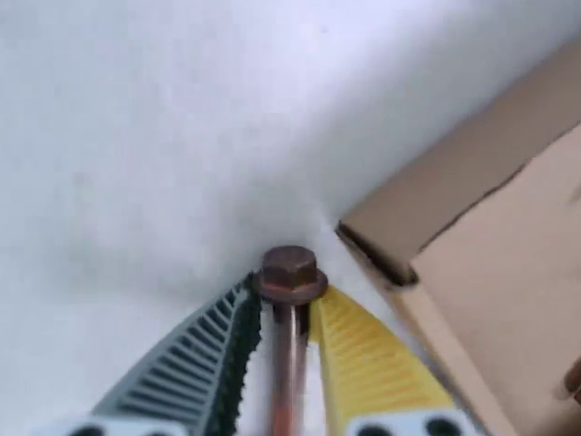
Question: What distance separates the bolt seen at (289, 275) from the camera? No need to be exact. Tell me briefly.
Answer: Maybe 111 mm.

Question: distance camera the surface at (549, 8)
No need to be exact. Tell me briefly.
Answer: Maybe 126 mm.

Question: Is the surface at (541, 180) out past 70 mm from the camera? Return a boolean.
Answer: true

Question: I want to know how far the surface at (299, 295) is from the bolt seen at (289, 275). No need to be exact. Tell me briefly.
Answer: Around 7 mm.

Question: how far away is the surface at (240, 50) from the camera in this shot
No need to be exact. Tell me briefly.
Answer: I'd say 115 mm.

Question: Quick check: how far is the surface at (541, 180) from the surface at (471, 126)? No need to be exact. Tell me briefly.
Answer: Roughly 33 mm.

